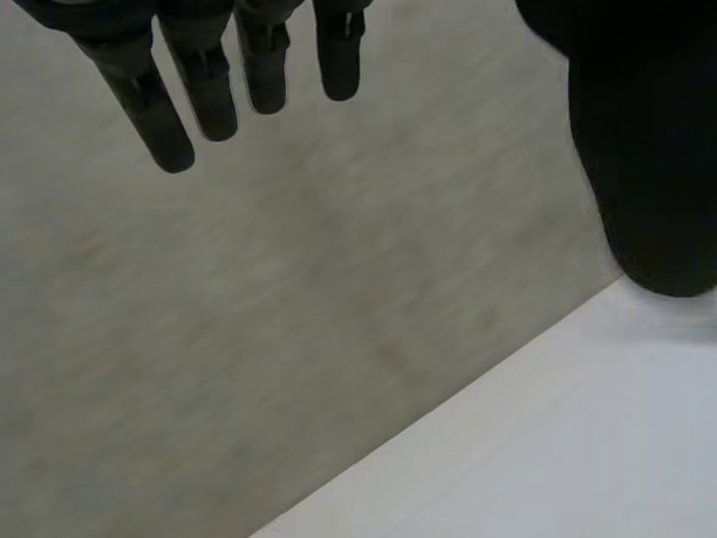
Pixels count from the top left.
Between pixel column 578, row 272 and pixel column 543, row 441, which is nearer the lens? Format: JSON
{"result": "pixel column 543, row 441"}
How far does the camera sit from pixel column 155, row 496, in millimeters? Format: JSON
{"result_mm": 544}
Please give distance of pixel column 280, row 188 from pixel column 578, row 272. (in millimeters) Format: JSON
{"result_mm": 536}
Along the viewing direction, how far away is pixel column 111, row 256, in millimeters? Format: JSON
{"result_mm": 546}
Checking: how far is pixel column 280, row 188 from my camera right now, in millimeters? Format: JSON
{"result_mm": 627}
